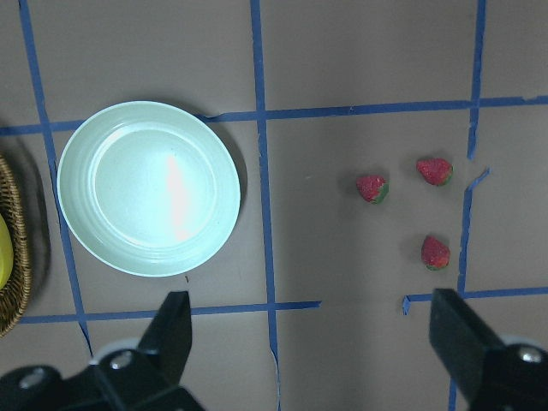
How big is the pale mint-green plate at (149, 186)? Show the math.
True size ≈ 19.9 cm
Edges: (83, 123), (214, 254)
Size in the image = √((214 − 83)² + (254 − 123)²) = 185 px
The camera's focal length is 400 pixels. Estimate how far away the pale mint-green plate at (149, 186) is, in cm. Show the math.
Depth = focal length × true size / size in the image = 400 × 19.9 / 185 = 43.0 cm
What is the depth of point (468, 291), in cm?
50.5
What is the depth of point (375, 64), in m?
0.433
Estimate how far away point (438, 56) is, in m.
0.433
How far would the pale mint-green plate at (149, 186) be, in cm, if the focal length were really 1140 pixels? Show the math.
Depth = focal length × true size / size in the image = 1140 × 19.9 / 185 = 122.6 cm
